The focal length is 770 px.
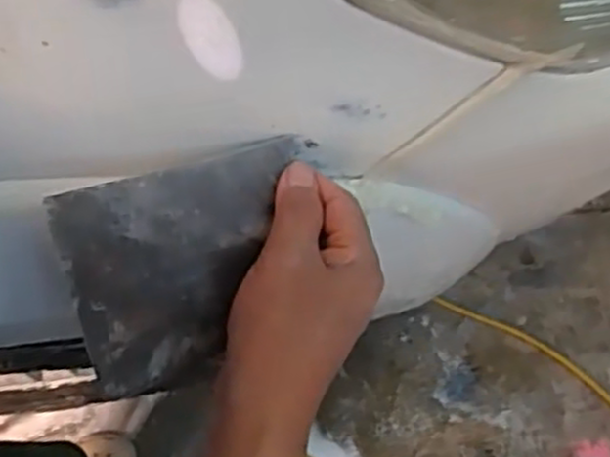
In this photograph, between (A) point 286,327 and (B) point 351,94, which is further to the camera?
(B) point 351,94

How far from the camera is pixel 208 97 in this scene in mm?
358

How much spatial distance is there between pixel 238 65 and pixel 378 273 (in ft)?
0.404

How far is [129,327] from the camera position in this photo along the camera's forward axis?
1.140 feet

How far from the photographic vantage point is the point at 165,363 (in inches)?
14.35

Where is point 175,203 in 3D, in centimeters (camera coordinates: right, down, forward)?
(-6.1, -1.2, 35.9)

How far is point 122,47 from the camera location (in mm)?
320

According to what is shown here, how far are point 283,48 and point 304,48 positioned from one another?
1.2 cm

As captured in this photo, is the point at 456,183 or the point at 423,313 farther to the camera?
the point at 423,313

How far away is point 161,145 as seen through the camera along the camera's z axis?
1.232 ft

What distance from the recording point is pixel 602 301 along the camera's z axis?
4.685 ft

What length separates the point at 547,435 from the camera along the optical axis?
1.373m

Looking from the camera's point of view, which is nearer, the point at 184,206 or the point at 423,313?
the point at 184,206

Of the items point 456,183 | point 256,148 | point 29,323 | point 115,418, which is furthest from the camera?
point 115,418

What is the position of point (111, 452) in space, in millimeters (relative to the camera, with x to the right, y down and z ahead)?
(-325, 377, 1301)

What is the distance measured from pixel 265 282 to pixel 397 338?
1.078m

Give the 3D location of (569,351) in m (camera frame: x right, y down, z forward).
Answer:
(0.475, 0.220, 1.407)

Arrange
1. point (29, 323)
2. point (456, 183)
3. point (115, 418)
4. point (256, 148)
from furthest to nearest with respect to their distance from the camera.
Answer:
point (115, 418) → point (456, 183) → point (29, 323) → point (256, 148)

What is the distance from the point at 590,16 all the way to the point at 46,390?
107.3 centimetres

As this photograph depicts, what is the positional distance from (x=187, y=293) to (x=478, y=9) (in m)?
0.192

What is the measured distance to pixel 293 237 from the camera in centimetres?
37.1

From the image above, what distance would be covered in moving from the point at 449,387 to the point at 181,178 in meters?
1.121

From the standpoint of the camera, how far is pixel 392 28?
366mm
